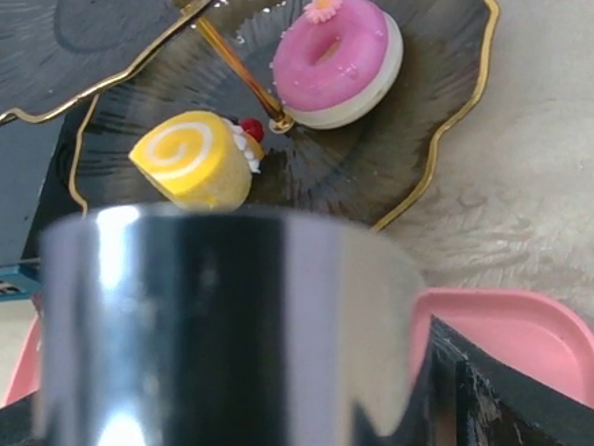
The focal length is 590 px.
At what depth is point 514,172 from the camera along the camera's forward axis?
259mm

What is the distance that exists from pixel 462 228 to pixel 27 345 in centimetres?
25.9

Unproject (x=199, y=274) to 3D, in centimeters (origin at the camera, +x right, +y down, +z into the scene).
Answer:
(-1.1, 0.6, 6.5)

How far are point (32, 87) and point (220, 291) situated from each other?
18.6cm

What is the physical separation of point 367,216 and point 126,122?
19.1cm

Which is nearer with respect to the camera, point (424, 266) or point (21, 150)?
point (424, 266)

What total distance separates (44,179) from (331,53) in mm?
186

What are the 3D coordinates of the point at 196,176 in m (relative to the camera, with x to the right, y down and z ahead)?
(-0.049, -0.022, 0.291)

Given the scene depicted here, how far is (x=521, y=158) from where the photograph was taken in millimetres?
260

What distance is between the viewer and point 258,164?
12.52 inches

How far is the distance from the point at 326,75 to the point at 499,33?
3.53 inches

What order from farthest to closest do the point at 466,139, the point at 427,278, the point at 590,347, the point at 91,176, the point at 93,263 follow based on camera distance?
the point at 91,176 → the point at 466,139 → the point at 427,278 → the point at 590,347 → the point at 93,263

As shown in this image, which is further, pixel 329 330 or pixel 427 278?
pixel 427 278

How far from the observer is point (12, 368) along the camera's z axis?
14.10 inches

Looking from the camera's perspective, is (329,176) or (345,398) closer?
(345,398)

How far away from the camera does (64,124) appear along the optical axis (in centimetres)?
37.3

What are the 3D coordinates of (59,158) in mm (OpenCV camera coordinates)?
(-145, -39, 365)

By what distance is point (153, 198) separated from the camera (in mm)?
336

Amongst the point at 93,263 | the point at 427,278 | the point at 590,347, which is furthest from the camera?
the point at 427,278

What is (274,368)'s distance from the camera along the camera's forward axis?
6.5 centimetres

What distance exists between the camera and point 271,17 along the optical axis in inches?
14.41

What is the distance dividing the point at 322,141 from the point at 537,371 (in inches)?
6.25

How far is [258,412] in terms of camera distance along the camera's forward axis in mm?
63
